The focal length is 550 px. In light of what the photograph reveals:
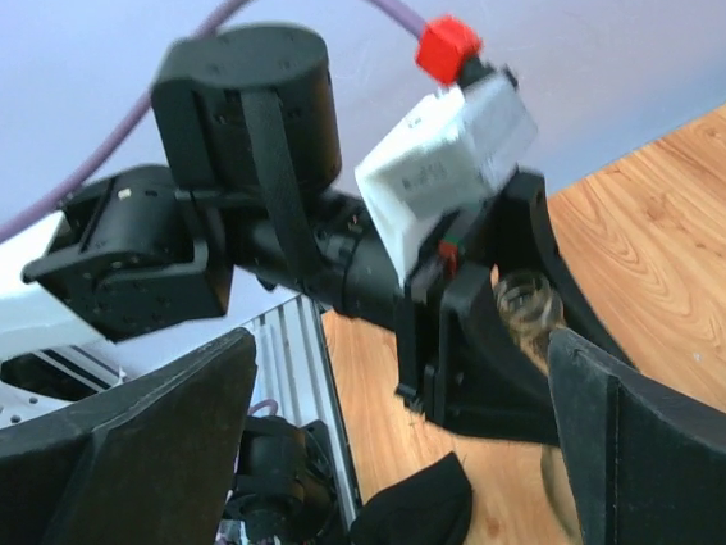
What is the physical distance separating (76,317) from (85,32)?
36.5cm

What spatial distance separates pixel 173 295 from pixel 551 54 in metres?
0.546

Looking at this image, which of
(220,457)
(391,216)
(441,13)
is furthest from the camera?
(441,13)

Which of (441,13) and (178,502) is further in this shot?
(441,13)

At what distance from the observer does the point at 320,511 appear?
529 millimetres

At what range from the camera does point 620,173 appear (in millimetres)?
667

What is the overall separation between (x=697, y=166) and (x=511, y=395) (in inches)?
21.43

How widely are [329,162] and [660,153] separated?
58.4cm

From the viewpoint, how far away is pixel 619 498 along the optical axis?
9.1cm

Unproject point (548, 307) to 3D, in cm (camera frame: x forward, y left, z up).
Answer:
(23.2, -8.1, -1.5)

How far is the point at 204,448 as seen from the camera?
0.117 meters

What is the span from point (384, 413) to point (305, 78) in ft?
1.527

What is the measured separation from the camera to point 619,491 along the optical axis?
0.091 m

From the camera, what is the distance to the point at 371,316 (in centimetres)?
25.6

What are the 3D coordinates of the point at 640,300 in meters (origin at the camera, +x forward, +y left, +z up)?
(0.549, -0.293, -0.030)

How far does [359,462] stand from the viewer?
589mm

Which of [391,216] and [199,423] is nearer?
[199,423]

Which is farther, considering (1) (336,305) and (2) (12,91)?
(2) (12,91)

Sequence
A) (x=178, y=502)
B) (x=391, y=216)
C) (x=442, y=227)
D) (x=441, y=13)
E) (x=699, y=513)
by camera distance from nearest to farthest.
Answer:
(x=699, y=513), (x=178, y=502), (x=391, y=216), (x=442, y=227), (x=441, y=13)

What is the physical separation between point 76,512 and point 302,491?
1.457 feet

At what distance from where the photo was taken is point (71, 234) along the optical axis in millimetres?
282

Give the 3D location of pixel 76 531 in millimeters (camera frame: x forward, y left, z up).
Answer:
(77, 37, -34)

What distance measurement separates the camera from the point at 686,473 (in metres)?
0.067
